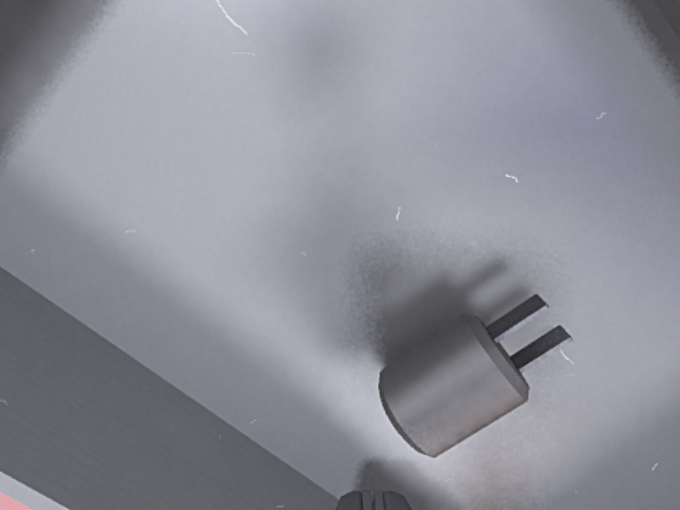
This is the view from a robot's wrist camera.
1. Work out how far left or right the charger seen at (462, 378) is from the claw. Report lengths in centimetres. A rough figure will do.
2 cm to the right
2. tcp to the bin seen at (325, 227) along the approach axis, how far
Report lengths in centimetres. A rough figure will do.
3 cm
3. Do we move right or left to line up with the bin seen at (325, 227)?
left
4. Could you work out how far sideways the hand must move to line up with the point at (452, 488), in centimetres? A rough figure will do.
3 cm to the right
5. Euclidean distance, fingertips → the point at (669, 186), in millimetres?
115 mm
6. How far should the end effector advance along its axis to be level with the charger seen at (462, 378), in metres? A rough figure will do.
0.01 m
